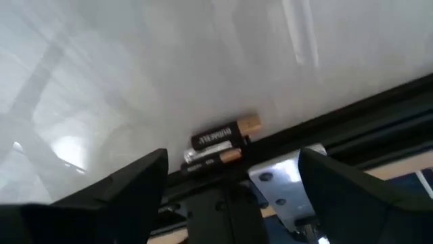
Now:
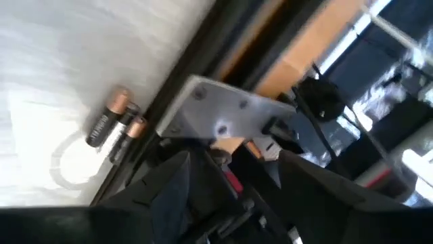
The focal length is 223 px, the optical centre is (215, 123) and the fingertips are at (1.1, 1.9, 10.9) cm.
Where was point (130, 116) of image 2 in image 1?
[244, 143]
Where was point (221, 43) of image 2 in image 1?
[349, 136]
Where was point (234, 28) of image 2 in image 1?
[363, 133]
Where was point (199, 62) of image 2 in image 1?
[327, 138]
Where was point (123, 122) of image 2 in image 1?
[234, 144]
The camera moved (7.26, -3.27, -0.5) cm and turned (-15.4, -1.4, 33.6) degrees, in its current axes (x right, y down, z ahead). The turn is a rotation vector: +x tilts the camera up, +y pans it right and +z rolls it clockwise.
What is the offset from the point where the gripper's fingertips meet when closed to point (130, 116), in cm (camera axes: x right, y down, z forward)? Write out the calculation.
Match in image 1: (244, 143)
Lens distortion: small
Without the rotation = (244, 143) rotated by (15.4, 1.4, -33.6) degrees = (239, 64)
Shift in x = 239 − 130 = 109 px
Pixels from centre = 239 − 215 = 24 px
Depth = (focal length × move right − pixels from centre × move ahead) ÷ shift = (223 × 7.26 − 24 × (-0.5)) ÷ 109 = (1618.98 − (-12)) ÷ 109 = 1630.98 ÷ 109 = 15.0 cm
Right of the camera = (x − centre x) × depth ÷ focal length = (130 − 215) × 15.0 ÷ 223 = -5.7 cm
Down from the camera = (y − centre y) × depth ÷ focal length = (116 − 123) × 15.0 ÷ 223 = -0.5 cm
From the fingertips = (right, down, depth) − fingertips = (-5.7, -0.5, 15.0) − (1.1, 1.9, 10.9) = (-6.8, -2.4, 4.1) cm
Between the fingers? no
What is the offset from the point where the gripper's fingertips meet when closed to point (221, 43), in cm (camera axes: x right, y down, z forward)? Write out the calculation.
Match in image 1: (349, 136)
Lens distortion: small
Without the rotation = (349, 136) rotated by (15.4, 1.4, -33.6) degrees = (331, -7)
Shift in x = 331 − 221 = 110 px
Pixels from centre = 331 − 215 = 116 px
Depth = (focal length × move right − pixels from centre × move ahead) ÷ shift = (223 × 7.26 − 116 × (-0.5)) ÷ 110 = (1618.98 − (-58)) ÷ 110 = 1676.98 ÷ 110 = 15.2 cm
Right of the camera = (x − centre x) × depth ÷ focal length = (221 − 215) × 15.2 ÷ 223 = 0.4 cm
Down from the camera = (y − centre y) × depth ÷ focal length = (43 − 123) × 15.2 ÷ 223 = -5.5 cm
From the fingertips = (right, down, depth) − fingertips = (0.4, -5.5, 15.2) − (1.1, 1.9, 10.9) = (-0.7, -7.4, 4.3) cm
Between the fingers? no
